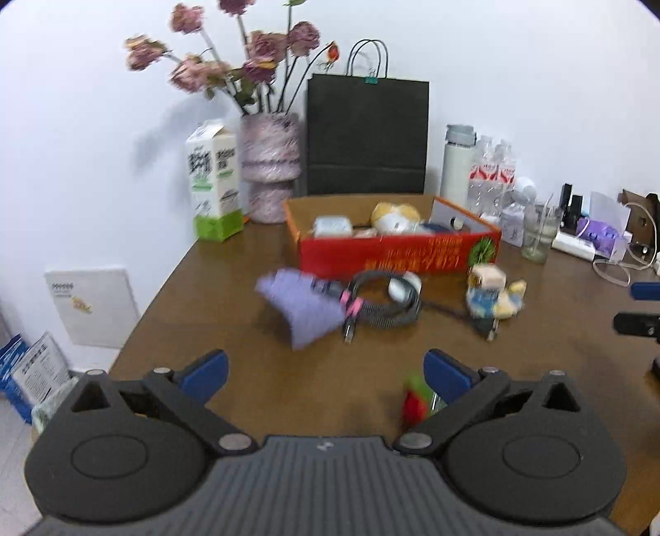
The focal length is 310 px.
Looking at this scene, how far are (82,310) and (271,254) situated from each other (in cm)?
87.8

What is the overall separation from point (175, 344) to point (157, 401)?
0.258 meters

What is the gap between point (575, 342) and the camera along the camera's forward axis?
0.292 meters

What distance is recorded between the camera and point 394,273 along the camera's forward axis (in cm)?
37.7

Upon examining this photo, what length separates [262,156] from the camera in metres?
0.571

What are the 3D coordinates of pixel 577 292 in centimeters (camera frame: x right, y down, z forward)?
(42.6, 2.9, 39.7)

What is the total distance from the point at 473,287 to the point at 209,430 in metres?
0.406

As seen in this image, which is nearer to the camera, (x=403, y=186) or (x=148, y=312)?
(x=148, y=312)

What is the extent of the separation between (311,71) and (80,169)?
0.703m

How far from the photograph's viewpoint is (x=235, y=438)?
2.36 inches

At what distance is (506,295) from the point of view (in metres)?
0.365

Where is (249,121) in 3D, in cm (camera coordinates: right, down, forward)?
(-15.5, -30.8, 54.6)

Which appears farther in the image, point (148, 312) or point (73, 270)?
point (73, 270)

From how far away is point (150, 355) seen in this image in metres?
0.283

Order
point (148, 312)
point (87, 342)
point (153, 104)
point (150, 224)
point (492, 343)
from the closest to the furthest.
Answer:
1. point (492, 343)
2. point (148, 312)
3. point (153, 104)
4. point (150, 224)
5. point (87, 342)

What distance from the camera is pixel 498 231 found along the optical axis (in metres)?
0.432

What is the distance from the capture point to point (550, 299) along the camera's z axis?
1.261 ft

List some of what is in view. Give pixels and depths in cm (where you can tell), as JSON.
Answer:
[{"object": "milk carton", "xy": [215, 181], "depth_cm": 50.5}, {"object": "black paper bag", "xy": [367, 135], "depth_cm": 58.1}, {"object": "purple cloth", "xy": [301, 305], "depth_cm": 29.6}, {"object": "blue-yellow toy", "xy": [493, 294], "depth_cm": 36.7}, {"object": "coiled grey cable", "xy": [384, 303]}, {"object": "red cardboard box", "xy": [396, 253], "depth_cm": 40.6}]
